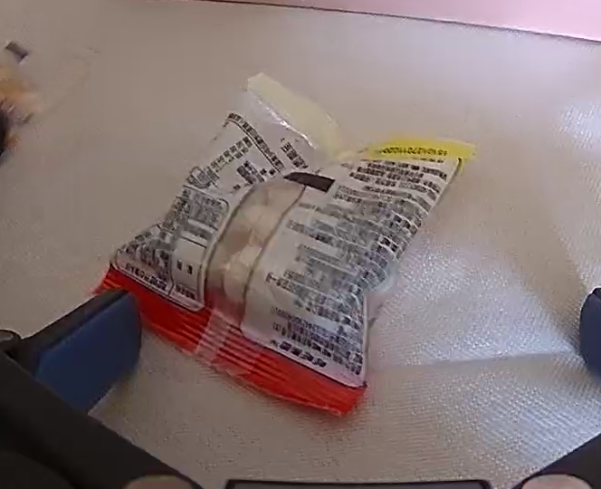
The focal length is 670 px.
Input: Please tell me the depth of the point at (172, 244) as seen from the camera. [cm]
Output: In this image, the depth of the point at (172, 244) is roughly 16 cm.
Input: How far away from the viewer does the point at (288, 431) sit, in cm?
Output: Relative to the camera, the point at (288, 431) sits at a depth of 14 cm.
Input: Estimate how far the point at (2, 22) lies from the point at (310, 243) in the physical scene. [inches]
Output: As the crow flies, the point at (310, 243) to the point at (2, 22) is 7 in.
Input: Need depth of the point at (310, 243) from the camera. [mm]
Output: The camera sees the point at (310, 243) at a depth of 153 mm.
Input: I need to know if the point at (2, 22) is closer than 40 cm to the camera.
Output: Yes
